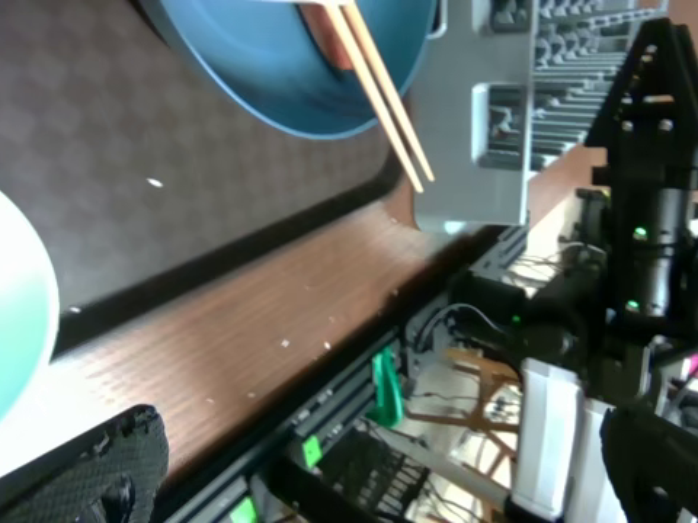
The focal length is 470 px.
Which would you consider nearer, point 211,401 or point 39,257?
point 39,257

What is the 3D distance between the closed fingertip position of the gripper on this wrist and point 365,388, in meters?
0.31

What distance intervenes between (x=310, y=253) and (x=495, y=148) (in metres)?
0.17

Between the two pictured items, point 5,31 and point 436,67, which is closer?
point 5,31

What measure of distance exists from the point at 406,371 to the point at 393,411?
1.66 inches

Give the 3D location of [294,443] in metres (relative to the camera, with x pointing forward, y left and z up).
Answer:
(0.337, 0.038, -0.129)

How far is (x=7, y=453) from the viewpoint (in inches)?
8.52

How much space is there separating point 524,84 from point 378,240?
16.2 cm

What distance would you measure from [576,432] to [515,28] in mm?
351

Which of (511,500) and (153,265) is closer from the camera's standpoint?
(153,265)

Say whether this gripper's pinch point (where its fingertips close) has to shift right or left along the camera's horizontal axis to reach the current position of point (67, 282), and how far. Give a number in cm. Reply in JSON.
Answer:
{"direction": "left", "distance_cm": 13.0}

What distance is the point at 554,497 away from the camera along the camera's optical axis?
46.1cm

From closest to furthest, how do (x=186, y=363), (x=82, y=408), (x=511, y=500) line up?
(x=82, y=408) → (x=186, y=363) → (x=511, y=500)

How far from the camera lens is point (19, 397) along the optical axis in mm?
165

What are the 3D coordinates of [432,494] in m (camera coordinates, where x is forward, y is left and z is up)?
(2.131, -0.385, -1.069)

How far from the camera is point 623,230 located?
317 millimetres

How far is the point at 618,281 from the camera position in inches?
13.25

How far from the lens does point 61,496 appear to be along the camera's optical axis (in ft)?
0.24

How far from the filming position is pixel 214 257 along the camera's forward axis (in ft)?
0.90

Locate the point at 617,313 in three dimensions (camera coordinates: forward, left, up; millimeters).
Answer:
(349, -207, -40)

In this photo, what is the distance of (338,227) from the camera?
0.35 metres

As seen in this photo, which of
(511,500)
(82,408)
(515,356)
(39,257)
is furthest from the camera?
(511,500)

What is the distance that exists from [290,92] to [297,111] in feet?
0.06

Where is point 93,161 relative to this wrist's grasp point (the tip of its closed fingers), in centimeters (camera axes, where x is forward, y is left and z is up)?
(11.9, 11.7, 7.8)

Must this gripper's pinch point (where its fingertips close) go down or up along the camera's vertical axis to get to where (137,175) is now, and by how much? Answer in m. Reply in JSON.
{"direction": "up", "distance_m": 0.075}

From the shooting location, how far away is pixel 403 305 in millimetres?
440

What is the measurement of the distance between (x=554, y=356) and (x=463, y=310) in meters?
0.10
